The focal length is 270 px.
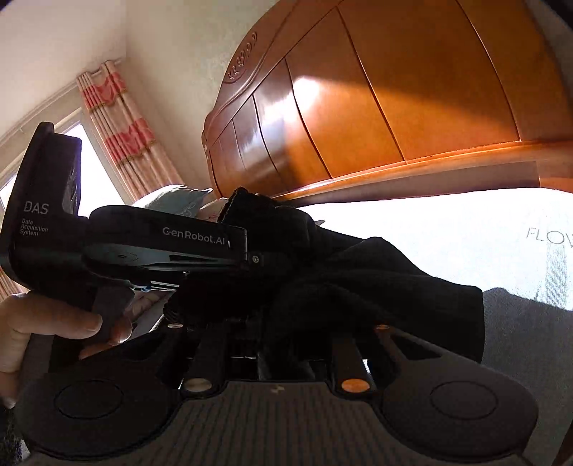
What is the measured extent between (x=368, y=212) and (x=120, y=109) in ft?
8.371

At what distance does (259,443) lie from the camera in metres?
0.041

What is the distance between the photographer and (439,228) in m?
0.341

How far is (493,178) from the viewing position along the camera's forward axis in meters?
0.324

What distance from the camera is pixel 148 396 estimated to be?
50mm

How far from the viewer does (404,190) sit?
511 millimetres

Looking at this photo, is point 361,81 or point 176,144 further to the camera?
point 176,144

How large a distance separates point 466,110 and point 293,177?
62.6 cm

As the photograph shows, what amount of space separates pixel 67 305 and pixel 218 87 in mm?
1420

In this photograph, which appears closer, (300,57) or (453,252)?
(453,252)

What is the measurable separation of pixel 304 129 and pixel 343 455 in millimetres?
757

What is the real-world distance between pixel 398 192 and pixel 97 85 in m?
2.870

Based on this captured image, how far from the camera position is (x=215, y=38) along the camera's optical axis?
0.942 meters

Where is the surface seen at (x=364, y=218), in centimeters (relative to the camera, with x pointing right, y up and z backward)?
(17.7, 6.0, -53.4)

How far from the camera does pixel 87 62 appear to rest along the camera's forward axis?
5.358ft

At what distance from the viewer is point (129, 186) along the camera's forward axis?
6.863 feet

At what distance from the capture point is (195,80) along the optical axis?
4.332ft

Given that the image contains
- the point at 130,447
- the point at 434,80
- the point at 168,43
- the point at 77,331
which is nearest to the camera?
the point at 130,447

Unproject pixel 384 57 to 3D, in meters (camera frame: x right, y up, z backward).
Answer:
(0.195, 0.353, -0.378)

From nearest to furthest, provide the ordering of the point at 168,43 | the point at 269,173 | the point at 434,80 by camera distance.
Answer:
the point at 434,80, the point at 269,173, the point at 168,43

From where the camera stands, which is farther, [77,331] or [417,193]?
[417,193]

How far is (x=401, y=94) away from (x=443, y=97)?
0.087 metres

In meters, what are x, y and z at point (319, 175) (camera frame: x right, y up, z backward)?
(0.117, 0.207, -0.757)
